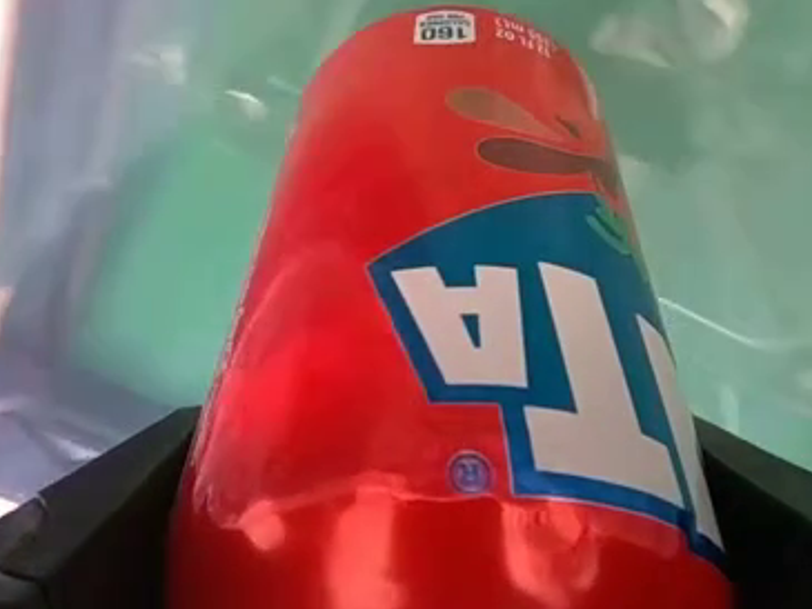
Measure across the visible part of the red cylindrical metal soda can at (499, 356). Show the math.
Physical size ~ 5.2 cm
Edge pixels: (225, 356), (670, 356)
Size in pixels = 670 - 225 = 445 px
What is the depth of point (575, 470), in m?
0.065
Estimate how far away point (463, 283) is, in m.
0.077
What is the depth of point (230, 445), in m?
0.075
